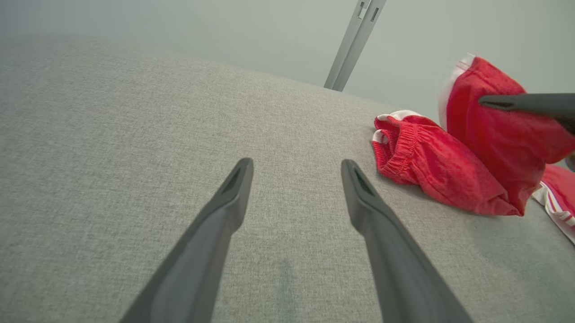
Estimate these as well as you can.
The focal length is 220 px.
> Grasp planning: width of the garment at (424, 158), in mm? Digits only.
67
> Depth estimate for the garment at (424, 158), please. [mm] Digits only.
223
